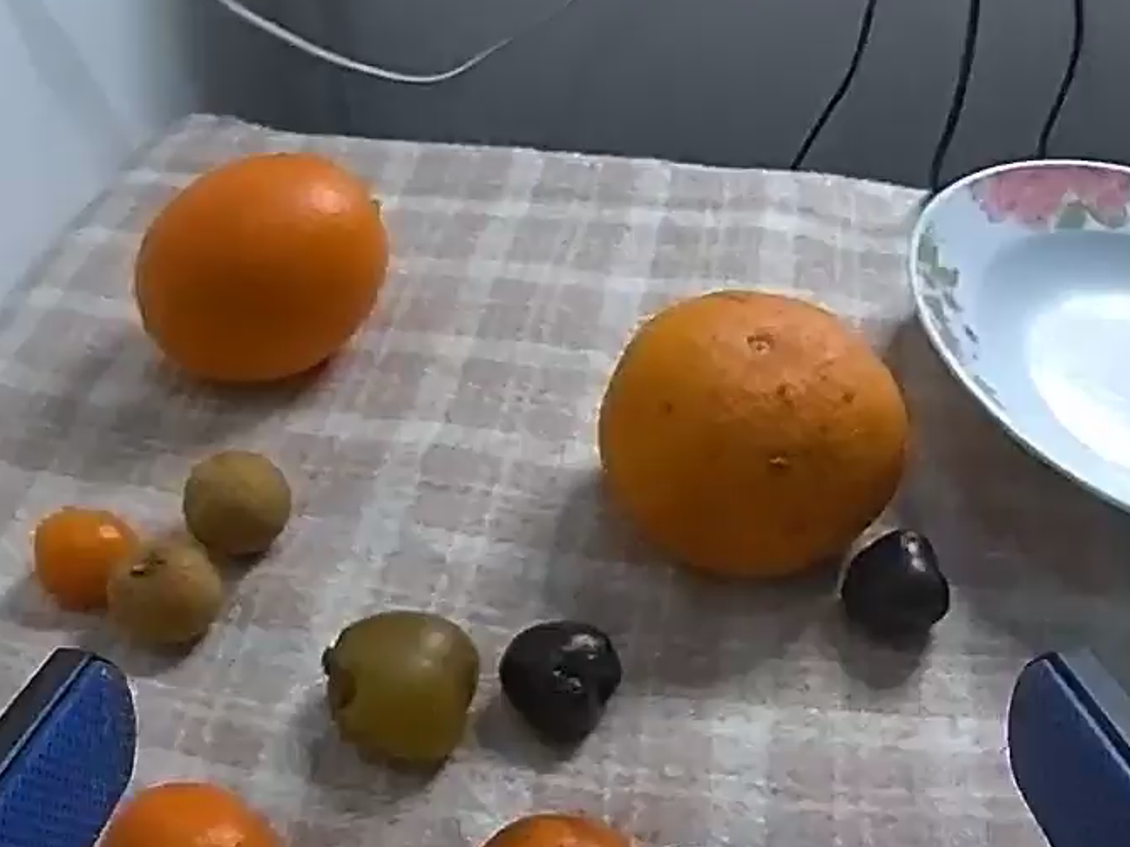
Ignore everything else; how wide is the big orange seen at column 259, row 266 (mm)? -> I'd put it at 74 mm.
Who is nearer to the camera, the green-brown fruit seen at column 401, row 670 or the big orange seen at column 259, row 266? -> Pretty sure it's the green-brown fruit.
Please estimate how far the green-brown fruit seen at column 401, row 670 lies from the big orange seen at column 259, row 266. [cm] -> 12 cm
